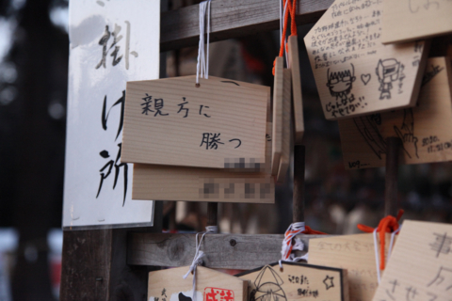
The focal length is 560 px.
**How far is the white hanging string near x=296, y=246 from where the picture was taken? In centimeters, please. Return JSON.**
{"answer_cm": 54.6}

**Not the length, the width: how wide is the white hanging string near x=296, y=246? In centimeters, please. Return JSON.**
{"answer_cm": 2.1}

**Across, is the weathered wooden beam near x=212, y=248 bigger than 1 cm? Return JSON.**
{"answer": true}

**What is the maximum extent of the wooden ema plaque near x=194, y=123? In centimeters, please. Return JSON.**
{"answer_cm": 14.0}

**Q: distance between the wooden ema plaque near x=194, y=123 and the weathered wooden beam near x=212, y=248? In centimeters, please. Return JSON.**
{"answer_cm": 13.9}

